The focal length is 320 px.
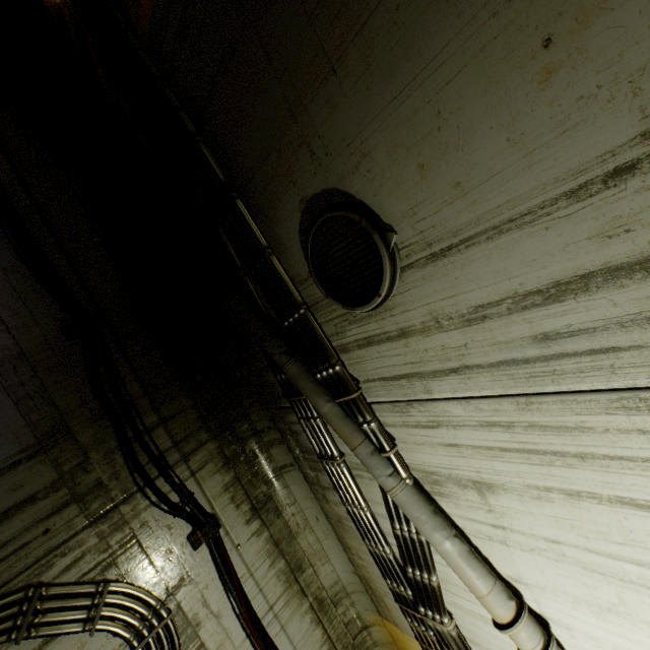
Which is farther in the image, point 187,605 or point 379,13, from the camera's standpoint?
point 187,605

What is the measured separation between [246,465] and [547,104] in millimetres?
4980

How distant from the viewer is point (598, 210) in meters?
1.40

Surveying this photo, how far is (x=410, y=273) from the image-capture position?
2152 millimetres

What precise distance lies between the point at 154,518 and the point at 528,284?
4.66m

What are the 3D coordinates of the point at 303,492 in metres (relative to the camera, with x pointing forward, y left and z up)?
(4.93, 0.33, -2.54)

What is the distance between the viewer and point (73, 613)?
333 cm

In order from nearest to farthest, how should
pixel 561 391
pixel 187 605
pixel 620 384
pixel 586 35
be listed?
pixel 586 35 < pixel 620 384 < pixel 561 391 < pixel 187 605

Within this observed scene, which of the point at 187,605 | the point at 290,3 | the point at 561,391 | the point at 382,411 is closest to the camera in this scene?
the point at 561,391

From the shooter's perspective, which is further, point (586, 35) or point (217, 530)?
point (217, 530)

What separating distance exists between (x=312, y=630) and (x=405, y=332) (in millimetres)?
5109

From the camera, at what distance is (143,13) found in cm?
290

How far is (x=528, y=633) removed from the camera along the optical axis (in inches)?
99.6

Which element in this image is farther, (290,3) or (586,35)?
(290,3)

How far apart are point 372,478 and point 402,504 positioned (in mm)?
715

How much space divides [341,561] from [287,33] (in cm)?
629

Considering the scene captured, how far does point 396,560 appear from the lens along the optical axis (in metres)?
3.82

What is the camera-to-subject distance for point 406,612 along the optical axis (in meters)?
4.09

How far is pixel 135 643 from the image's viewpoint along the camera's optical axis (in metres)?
3.55

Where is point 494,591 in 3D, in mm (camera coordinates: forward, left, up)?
(2617, -1362, -2147)

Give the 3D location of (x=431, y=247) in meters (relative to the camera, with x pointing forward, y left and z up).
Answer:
(1.98, -0.65, 0.47)

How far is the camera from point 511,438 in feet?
7.07

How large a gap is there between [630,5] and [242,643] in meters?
6.45
